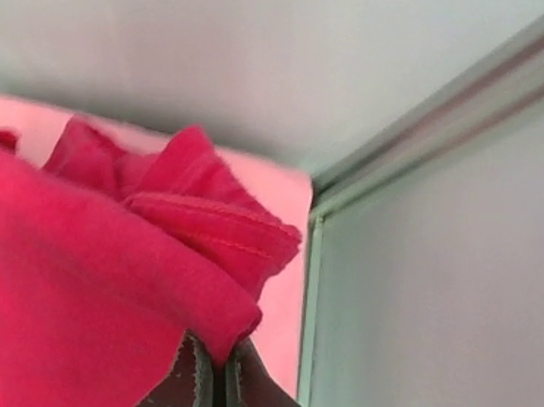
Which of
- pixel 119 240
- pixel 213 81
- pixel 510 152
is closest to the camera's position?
pixel 119 240

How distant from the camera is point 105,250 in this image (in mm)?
151

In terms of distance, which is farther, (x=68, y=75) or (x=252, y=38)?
(x=68, y=75)

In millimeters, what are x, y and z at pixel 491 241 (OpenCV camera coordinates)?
(122, 22, 329)

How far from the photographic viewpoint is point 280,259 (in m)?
0.158

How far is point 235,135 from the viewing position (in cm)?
44.4

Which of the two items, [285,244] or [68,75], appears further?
[68,75]

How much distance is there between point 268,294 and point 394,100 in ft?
0.499

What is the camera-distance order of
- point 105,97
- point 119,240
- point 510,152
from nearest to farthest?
point 119,240 < point 510,152 < point 105,97

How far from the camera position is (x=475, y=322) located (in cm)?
32.3

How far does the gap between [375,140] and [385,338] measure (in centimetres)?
14.1

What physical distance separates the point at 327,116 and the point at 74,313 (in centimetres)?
27.1

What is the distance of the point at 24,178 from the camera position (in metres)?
0.169

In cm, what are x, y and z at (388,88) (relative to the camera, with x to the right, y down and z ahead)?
(7.1, -6.9, 36.7)

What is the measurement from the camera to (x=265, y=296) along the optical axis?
1.307ft

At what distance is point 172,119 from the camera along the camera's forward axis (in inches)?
16.86

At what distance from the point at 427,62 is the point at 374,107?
0.057 metres

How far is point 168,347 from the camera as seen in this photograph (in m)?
0.151

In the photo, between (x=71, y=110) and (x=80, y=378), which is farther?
(x=71, y=110)

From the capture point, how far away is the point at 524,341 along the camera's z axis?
11.36 inches

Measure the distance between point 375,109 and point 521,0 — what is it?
0.389 ft

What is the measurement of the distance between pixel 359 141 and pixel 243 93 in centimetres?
9.9

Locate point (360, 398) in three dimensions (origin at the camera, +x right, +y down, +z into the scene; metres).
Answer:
(0.063, 0.139, 0.403)
